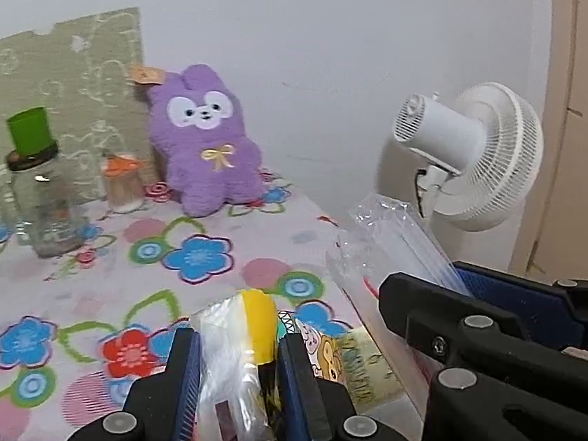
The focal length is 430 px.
Suppose the purple plush rabbit gets towed away from the green lid. Which side of the purple plush rabbit is at the back, left or right?
A: left
B: right
A
Which edge of the image, right or left, should be trimmed inward to remove the green lid while keeping the purple plush rabbit?
A: left
B: right
A
